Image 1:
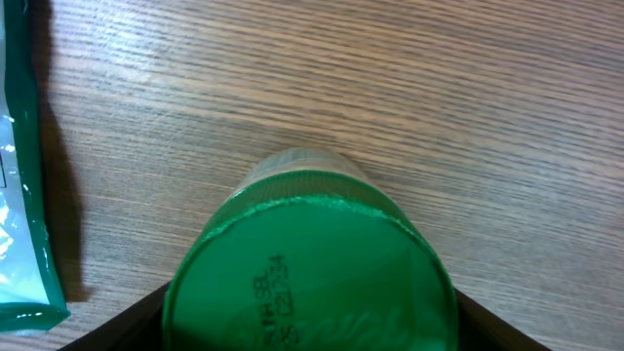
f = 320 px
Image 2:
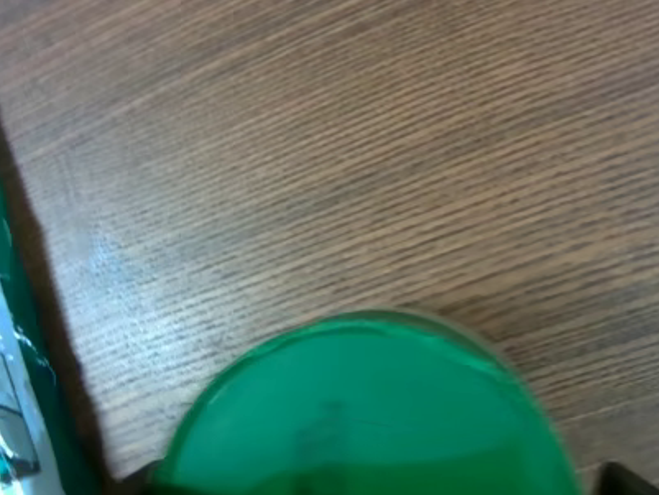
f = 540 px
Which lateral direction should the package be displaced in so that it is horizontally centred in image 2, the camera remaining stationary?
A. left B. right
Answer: B
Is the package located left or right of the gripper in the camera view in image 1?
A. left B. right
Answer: A
